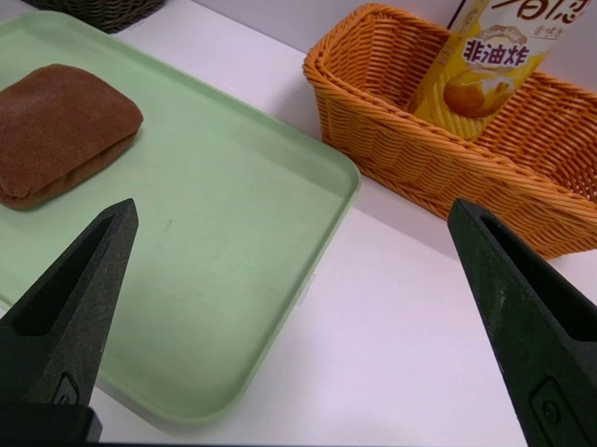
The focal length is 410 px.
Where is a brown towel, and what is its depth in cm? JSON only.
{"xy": [55, 126], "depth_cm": 27.0}
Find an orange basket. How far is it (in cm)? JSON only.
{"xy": [556, 167], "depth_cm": 40.9}
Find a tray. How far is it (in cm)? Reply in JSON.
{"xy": [240, 186], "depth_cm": 34.0}
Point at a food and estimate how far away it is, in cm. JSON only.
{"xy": [506, 32], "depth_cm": 27.8}
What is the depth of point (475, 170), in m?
0.292
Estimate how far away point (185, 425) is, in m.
0.222
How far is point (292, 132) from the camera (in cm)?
38.2
